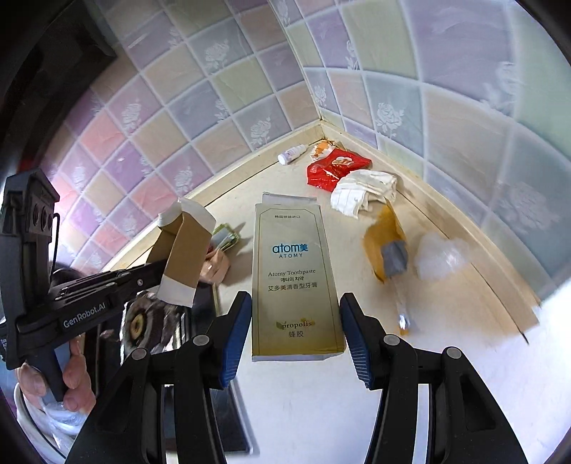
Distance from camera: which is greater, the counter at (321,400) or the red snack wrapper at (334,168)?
The red snack wrapper.
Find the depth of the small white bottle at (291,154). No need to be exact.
424 millimeters.
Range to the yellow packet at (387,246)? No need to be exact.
202 millimeters.
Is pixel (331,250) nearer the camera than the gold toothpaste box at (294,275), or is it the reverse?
The gold toothpaste box at (294,275).
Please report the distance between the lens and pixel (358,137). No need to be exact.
347 millimeters.
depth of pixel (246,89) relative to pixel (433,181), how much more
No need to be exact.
121 millimeters.
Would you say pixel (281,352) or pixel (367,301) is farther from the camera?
Pixel (367,301).
